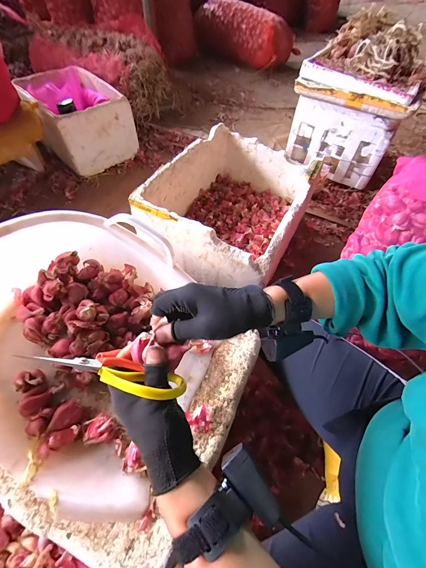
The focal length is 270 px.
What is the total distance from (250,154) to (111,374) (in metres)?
1.045

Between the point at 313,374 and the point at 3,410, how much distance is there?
541mm

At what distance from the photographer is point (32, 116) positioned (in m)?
1.005

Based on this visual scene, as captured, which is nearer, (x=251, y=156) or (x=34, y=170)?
(x=251, y=156)

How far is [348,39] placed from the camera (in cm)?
116.7

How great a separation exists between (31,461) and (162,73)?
163.3 cm

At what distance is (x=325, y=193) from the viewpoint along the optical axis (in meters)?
1.251

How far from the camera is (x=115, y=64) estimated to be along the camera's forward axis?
1287 millimetres

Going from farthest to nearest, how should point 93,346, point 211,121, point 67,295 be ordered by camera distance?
point 211,121 → point 67,295 → point 93,346

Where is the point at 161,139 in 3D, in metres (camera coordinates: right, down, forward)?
(-0.263, -0.748, 1.406)

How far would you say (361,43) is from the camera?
3.595 feet

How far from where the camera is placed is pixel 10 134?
0.983 m

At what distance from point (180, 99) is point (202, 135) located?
304mm

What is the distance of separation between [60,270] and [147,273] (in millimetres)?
163

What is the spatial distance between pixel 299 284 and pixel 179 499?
10.14 inches

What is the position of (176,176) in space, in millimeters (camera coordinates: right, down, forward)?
(-121, -362, 911)

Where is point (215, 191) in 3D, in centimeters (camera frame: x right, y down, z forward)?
(1.3, -38.6, 113.6)

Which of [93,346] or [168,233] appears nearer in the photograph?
[93,346]

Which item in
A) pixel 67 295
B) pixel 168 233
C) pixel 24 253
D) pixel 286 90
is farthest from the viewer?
pixel 286 90

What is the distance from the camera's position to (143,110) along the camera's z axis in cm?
138.2

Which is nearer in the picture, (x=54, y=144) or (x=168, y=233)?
(x=168, y=233)

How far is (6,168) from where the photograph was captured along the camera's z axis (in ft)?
4.049

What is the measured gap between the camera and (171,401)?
0.942 feet
